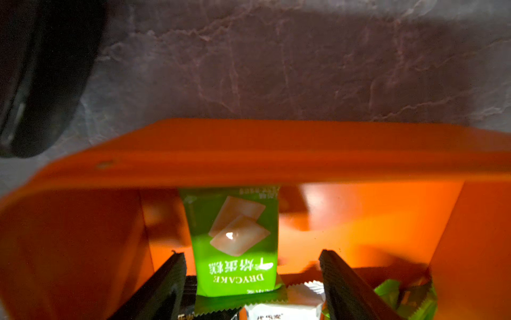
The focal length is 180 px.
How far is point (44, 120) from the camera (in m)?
0.07
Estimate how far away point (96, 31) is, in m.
0.07
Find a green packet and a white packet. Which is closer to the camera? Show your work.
Green packet: pixel (231, 216), depth ~ 8.4 cm
White packet: pixel (302, 307), depth ~ 11.1 cm
Comparison: 8.4 < 11.1
Closer to the camera: green packet
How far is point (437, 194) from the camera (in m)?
0.11
